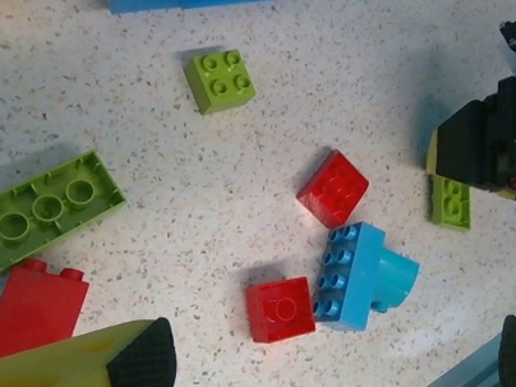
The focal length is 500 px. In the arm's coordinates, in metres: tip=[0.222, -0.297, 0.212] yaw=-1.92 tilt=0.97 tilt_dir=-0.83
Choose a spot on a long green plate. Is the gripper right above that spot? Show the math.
Long green plate: pixel (41, 211)
Going straight down, the gripper lands at: (120, 345)
Offset right in the picture ≈ -0.048 m
Offset up in the picture ≈ 0.059 m
Picture right, in the arm's axes = (cos(yaw), sin(yaw)) = (cos(-1.92), sin(-1.92)) = (-0.342, -0.940)
Picture up, in the arm's axes = (-sin(yaw), cos(yaw)) = (0.940, -0.342)
Move = offset right × picture right + offset up × picture up = -0.048 × (-0.342, -0.940) + 0.059 × (0.940, -0.342) = (0.072, 0.025) m
Goal = tip + move = (0.222, -0.297) + (0.072, 0.025) = (0.294, -0.272) m
Distance to move = √(0.072² + 0.025²) = 0.076 m
Lined up (within 0.02 m)? 0.076 ≥ 0.02, so no
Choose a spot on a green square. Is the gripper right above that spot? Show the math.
Green square: pixel (222, 81)
Going straight down, the gripper lands at: (120, 345)
Offset right in the picture ≈ 0.033 m
Offset up in the picture ≈ 0.150 m
Picture right, in the arm's axes = (cos(yaw), sin(yaw)) = (cos(-1.92), sin(-1.92)) = (-0.342, -0.940)
Picture up, in the arm's axes = (-sin(yaw), cos(yaw)) = (0.940, -0.342)
Move = offset right × picture right + offset up × picture up = 0.033 × (-0.342, -0.940) + 0.150 × (0.940, -0.342) = (0.130, -0.082) m
Goal = tip + move = (0.222, -0.297) + (0.130, -0.082) = (0.352, -0.379) m
Distance to move = √(0.130² + (-0.082)²) = 0.154 m
Lined up (within 0.02 m)? 0.154 ≥ 0.02, so no
